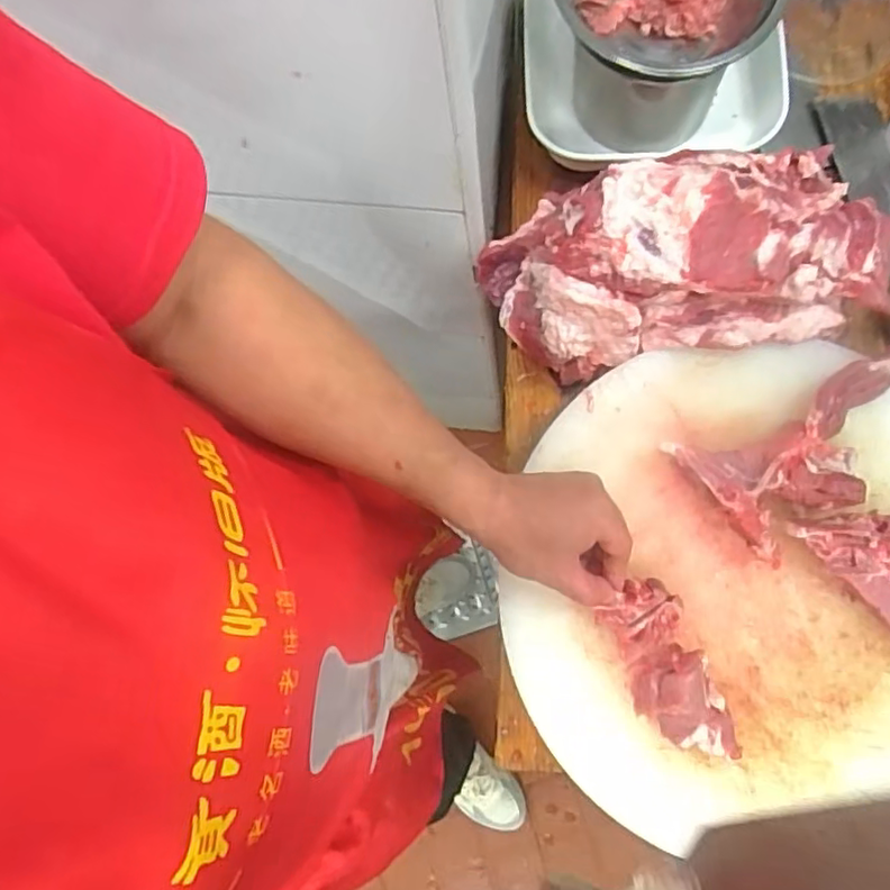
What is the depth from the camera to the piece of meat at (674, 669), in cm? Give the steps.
Edge pixels: (630, 579), (710, 755)
Real size across the line of sight ≈ 14.3 cm
Size in pixels = √((710 - 630)² + (755 - 579)²) = 193 px
Focal length ≈ 670 px
Depth = focal length × real size / size in pixels = 670 × 14.3 / 193 = 49.6 cm
